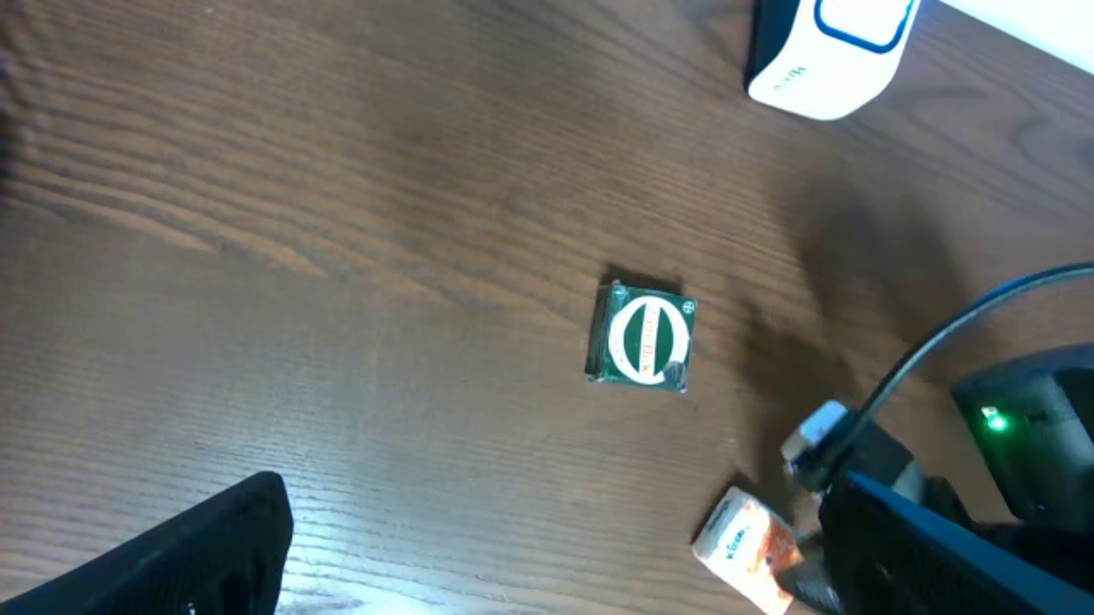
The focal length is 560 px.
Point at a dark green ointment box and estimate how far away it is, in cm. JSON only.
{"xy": [643, 318], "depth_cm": 35.9}
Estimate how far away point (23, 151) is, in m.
0.29
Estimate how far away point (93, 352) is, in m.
0.29
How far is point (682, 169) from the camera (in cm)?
40.0
